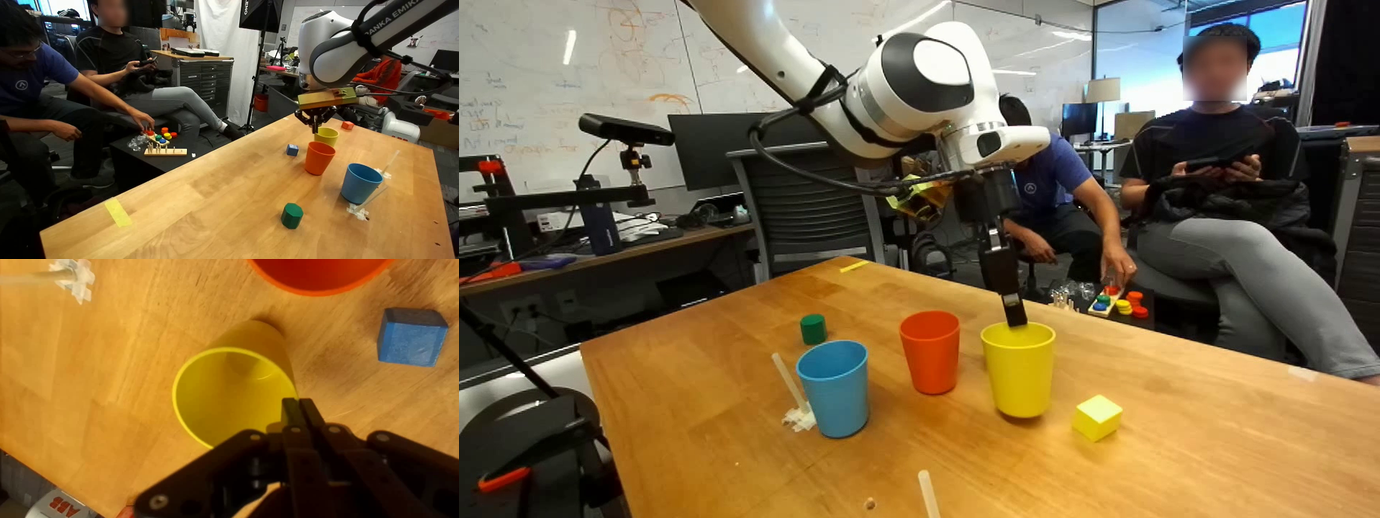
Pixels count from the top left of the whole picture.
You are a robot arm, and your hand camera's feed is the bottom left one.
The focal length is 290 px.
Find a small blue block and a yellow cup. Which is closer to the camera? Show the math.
Small blue block: at (413, 339), depth ≈ 18.2 cm
Yellow cup: at (227, 391), depth ≈ 22.5 cm
Depths: 18.2 < 22.5
Closer: small blue block
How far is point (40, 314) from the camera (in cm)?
31.6
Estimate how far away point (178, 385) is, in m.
0.174
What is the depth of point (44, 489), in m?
2.439
